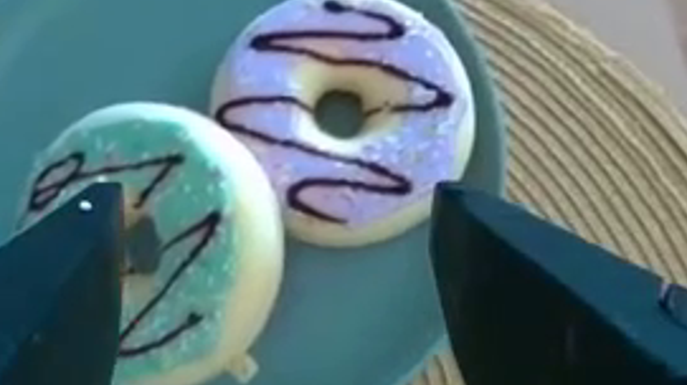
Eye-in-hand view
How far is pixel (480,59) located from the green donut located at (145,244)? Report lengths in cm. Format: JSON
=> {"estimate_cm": 12.4}
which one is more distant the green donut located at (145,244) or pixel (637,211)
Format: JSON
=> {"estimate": "pixel (637,211)"}
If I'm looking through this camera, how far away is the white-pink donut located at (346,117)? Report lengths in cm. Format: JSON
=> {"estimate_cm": 27.0}
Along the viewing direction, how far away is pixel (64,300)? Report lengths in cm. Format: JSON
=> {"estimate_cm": 7.4}
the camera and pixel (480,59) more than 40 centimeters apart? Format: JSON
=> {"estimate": false}
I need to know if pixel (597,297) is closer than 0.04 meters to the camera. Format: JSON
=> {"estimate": false}
